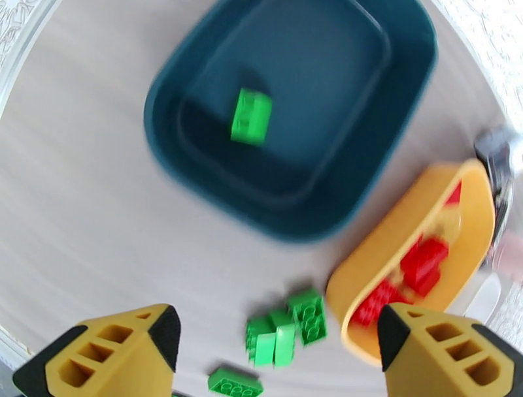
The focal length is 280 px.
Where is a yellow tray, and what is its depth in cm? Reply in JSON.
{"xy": [465, 224], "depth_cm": 31.3}
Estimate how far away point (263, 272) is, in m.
0.26
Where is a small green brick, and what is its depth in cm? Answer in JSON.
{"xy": [251, 119], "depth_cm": 19.3}
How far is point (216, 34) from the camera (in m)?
0.18
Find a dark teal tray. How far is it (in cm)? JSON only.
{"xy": [344, 66], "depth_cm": 23.2}
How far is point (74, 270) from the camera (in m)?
0.20
